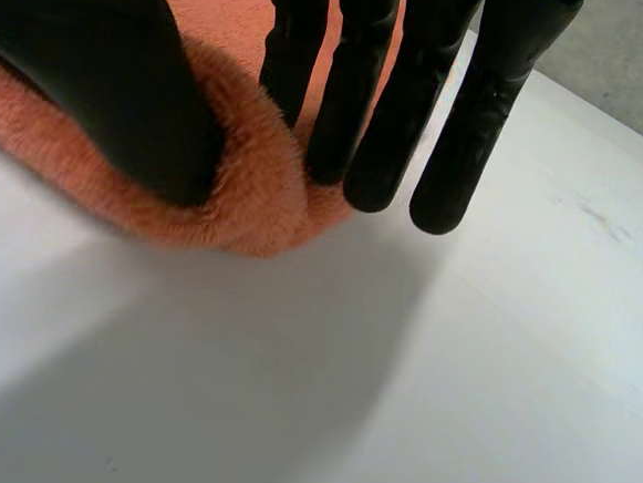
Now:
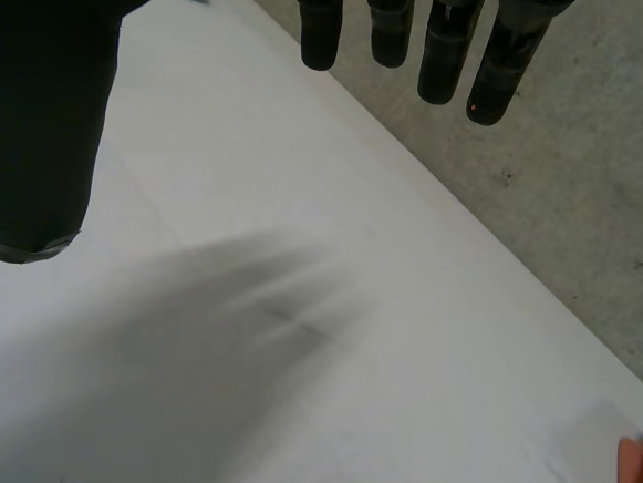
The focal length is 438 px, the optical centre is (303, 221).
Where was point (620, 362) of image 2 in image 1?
out of view
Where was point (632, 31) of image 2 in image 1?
out of view
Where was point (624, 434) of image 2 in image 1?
out of view
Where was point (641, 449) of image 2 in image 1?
out of view
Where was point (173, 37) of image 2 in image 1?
out of view
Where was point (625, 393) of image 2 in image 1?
out of view
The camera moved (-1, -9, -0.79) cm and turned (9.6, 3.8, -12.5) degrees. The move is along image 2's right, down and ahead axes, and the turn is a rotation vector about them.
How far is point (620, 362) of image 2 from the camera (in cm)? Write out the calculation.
Match in image 1: out of view, so can't triangulate
Estimated depth ≈ 58.4 cm
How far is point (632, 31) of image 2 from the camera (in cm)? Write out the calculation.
Match in image 1: out of view, so can't triangulate
Estimated depth ≈ 54.4 cm
